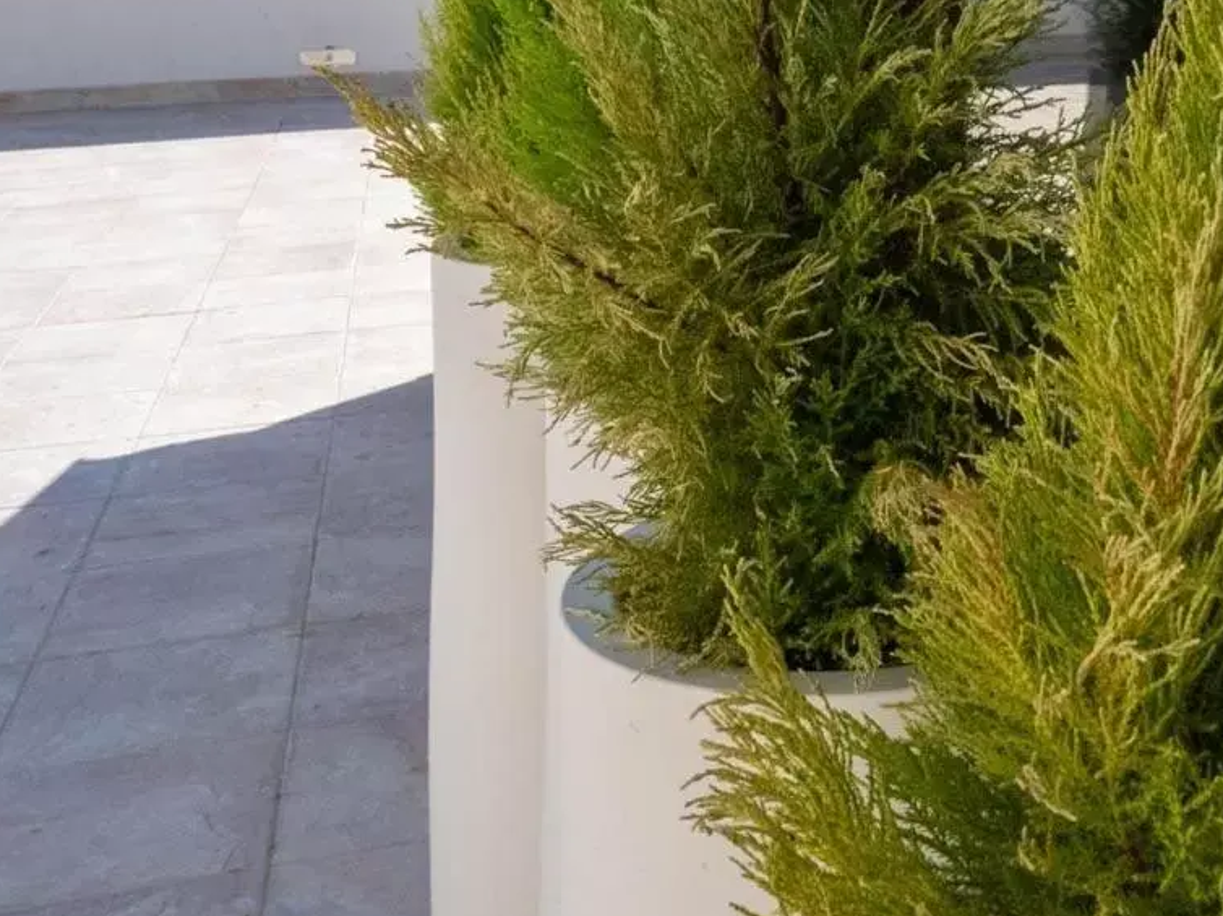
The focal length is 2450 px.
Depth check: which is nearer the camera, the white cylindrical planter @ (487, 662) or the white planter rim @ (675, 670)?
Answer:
the white planter rim
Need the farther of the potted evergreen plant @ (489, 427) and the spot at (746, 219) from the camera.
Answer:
the potted evergreen plant @ (489, 427)
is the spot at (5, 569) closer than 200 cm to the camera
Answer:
no
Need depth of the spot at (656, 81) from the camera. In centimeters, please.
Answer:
~227.6 cm
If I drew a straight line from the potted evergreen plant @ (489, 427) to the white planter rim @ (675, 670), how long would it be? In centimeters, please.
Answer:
~92.6 cm
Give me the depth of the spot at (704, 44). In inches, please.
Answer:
~88.8 in
